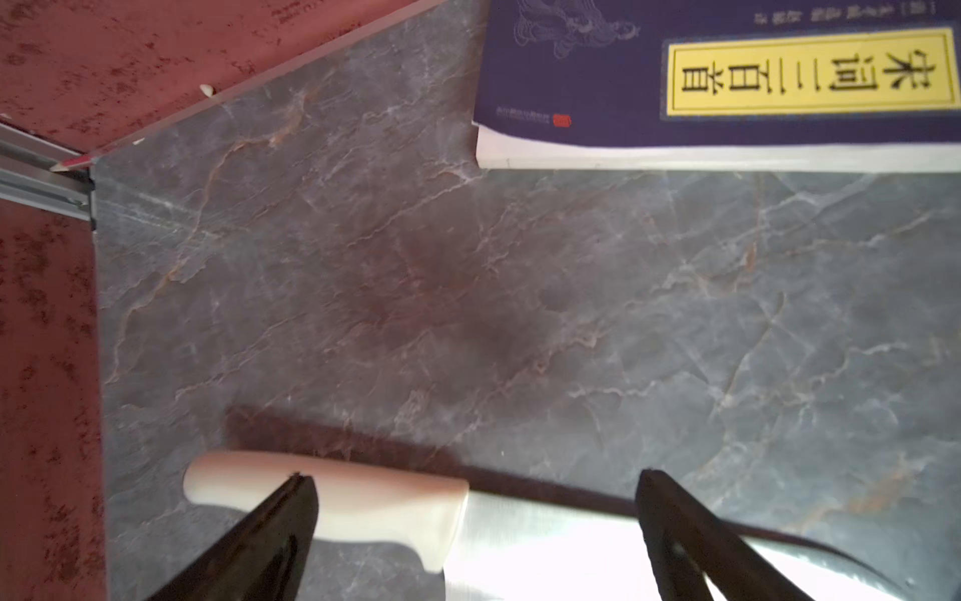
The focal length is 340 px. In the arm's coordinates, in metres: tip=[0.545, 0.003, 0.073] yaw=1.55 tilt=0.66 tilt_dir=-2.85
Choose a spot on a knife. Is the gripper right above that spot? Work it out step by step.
Knife: at (515, 549)
Spot straight below the gripper: (507, 438)
Gap right in the image ≈ 0.004 m
Gap up in the image ≈ -0.039 m
Image right, in the arm's axes = (cos(yaw), sin(yaw)) = (cos(1.55), sin(1.55)) = (0.021, 1.000)
Image up, in the arm's axes = (-sin(yaw), cos(yaw)) = (-1.000, 0.021)
Move = gap right × image right + gap up × image up = 0.004 × (0.021, 1.000) + (-0.039) × (-1.000, 0.021) = (0.039, 0.003) m
New position = tip + move = (0.545, 0.003) + (0.039, 0.003) = (0.584, 0.006) m
Distance to move = √(0.039² + 0.003²) = 0.039 m
Lined up (within 0.02 m)? 0.039 ≥ 0.02, so no
